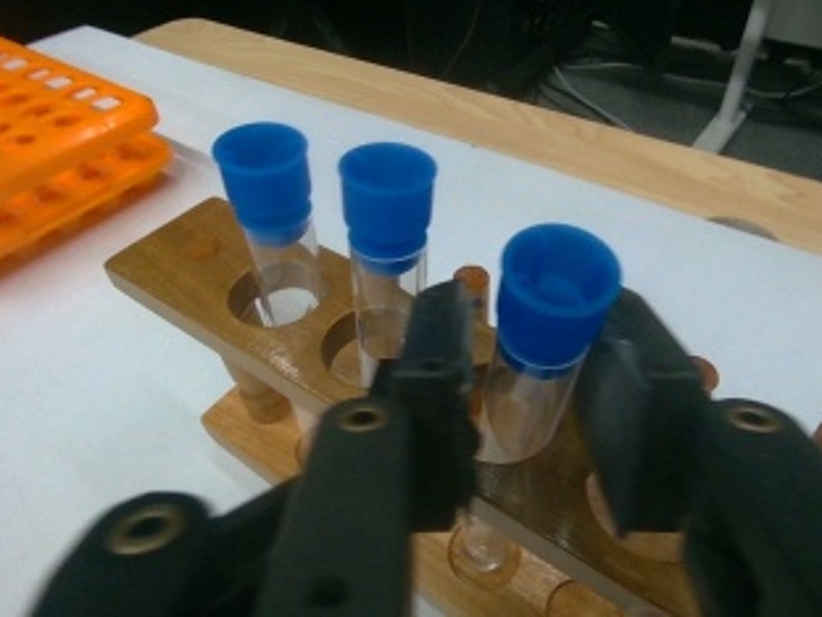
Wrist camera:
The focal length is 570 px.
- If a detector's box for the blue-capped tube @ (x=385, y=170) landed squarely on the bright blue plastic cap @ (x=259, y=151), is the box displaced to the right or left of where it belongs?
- left
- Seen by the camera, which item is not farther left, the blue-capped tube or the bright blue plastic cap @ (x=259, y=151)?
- the blue-capped tube
